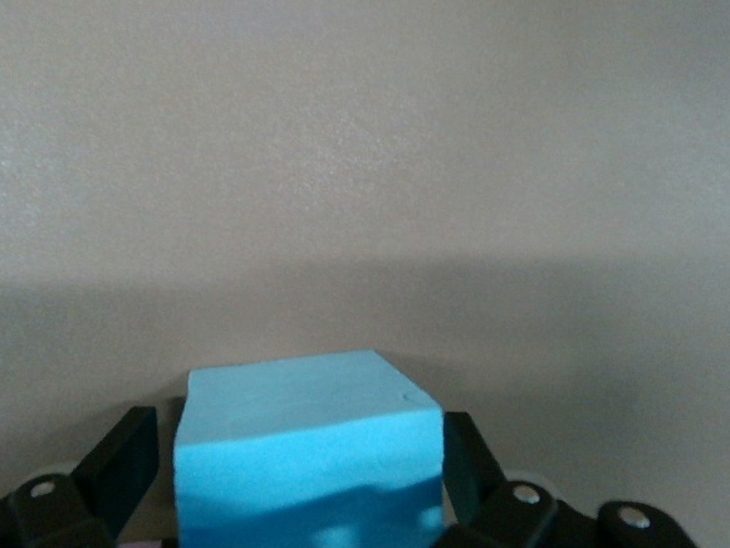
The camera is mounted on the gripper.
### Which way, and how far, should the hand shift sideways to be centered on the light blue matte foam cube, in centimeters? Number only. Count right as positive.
0.4

